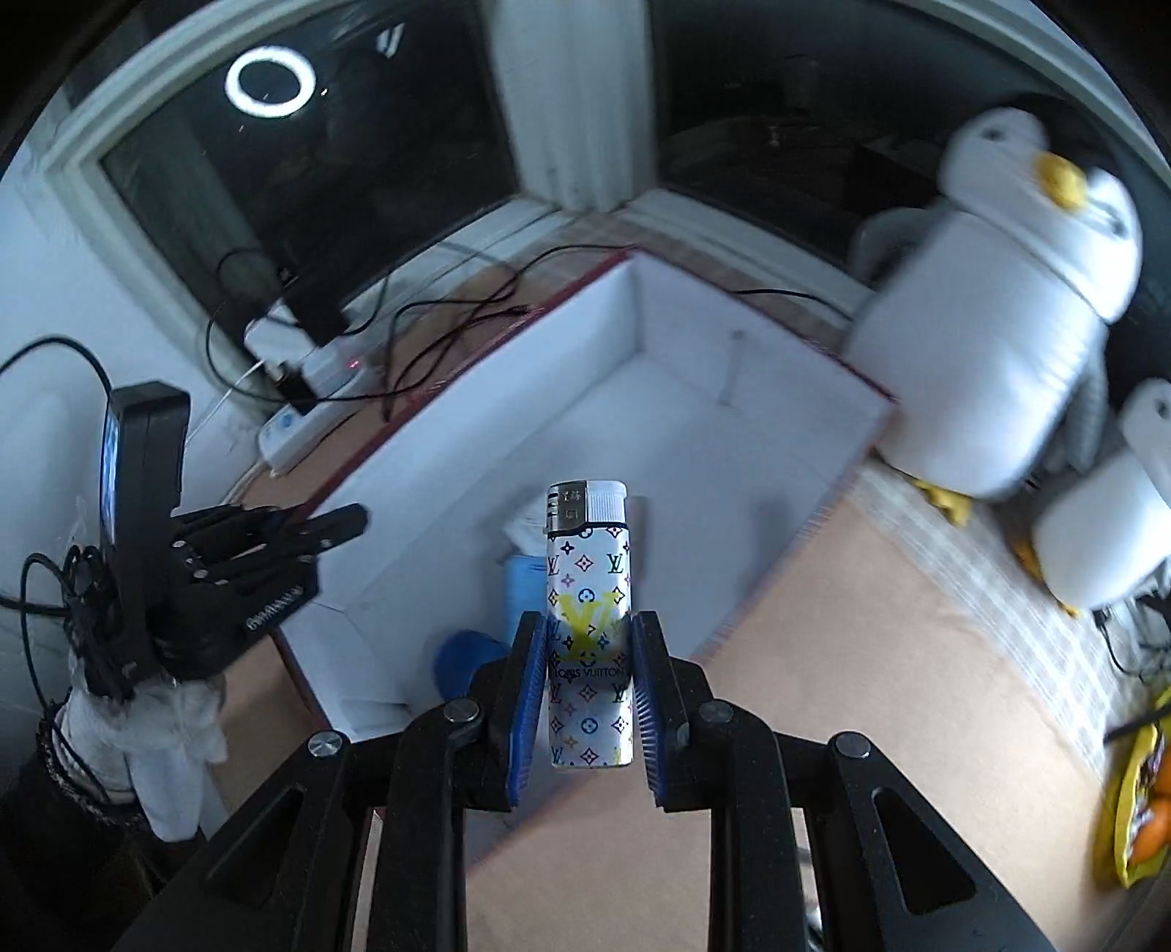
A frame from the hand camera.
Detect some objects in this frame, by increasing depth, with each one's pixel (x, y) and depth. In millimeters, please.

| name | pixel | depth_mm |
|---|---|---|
| blue cylindrical object | [457, 660] | 244 |
| white cardboard box | [736, 432] | 300 |
| white power strip | [286, 439] | 320 |

